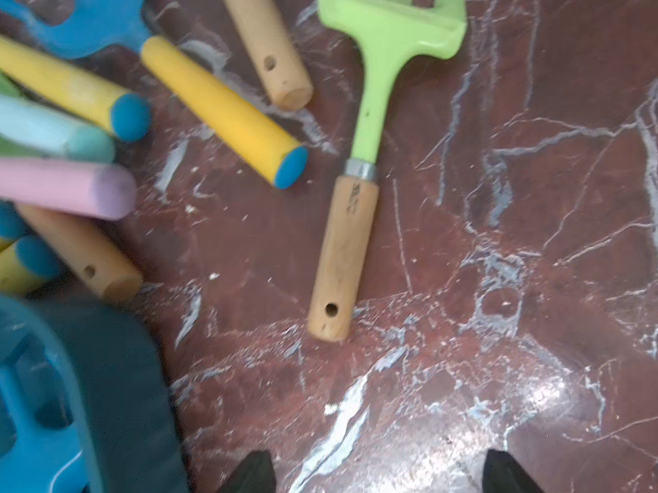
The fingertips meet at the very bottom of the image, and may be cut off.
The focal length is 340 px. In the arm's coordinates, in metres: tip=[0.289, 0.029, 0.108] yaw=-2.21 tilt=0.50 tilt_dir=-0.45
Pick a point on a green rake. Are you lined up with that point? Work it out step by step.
Green rake: pixel (362, 185)
Spot straight below the gripper: (395, 374)
Error right in the picture ≈ -0.017 m
Error up in the picture ≈ 0.095 m
Picture right, in the arm's axes = (cos(yaw), sin(yaw)) = (cos(-2.21), sin(-2.21)) = (-0.597, -0.803)
Picture up, in the arm's axes = (-sin(yaw), cos(yaw)) = (0.803, -0.597)
Move = error right * picture right + error up * picture up = -0.017 * (-0.597, -0.803) + 0.095 * (0.803, -0.597) = (0.086, -0.043) m
Goal = tip + move = (0.289, 0.029) + (0.086, -0.043) = (0.375, -0.014) m
Length of the move = sqrt(0.086^2 + (-0.043)^2) = 0.096 m
Lined up (within 0.02 m)? 0.096 >= 0.02, so no
